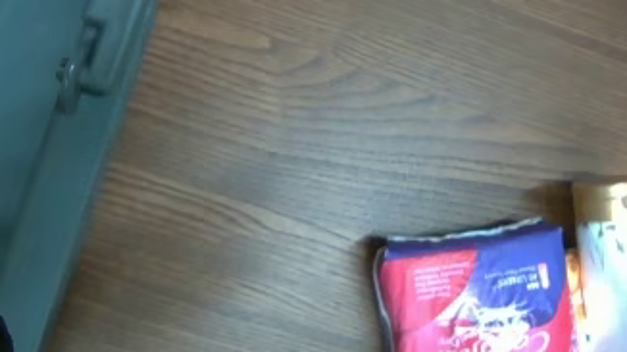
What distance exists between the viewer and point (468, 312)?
41.5 centimetres

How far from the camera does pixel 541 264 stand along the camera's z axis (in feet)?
1.404

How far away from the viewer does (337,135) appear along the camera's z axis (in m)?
0.468

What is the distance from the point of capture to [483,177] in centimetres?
48.5

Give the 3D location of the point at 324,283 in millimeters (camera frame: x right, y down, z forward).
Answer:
(8, 77, 461)

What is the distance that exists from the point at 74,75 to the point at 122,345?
0.304 metres

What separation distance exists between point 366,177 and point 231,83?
12.2 centimetres

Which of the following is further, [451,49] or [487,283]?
[451,49]

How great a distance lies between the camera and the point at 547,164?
0.494 metres

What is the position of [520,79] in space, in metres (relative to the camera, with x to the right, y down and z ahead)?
(0.167, -0.078, 0.494)

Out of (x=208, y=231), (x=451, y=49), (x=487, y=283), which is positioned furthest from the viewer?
(x=451, y=49)

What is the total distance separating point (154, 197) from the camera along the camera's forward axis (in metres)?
0.445

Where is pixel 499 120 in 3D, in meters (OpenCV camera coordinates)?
(0.147, -0.044, 0.489)

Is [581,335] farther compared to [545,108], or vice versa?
[545,108]

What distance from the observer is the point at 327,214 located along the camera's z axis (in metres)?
0.464

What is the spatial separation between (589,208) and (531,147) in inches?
2.69

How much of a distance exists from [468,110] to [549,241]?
0.118 m

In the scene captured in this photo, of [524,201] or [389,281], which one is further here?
[524,201]

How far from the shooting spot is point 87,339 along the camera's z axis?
0.434 metres

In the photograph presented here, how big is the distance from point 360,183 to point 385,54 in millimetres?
102

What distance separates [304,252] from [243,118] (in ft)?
0.353

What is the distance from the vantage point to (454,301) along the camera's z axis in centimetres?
41.5

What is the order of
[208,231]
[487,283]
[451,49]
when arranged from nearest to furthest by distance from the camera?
[487,283] < [208,231] < [451,49]
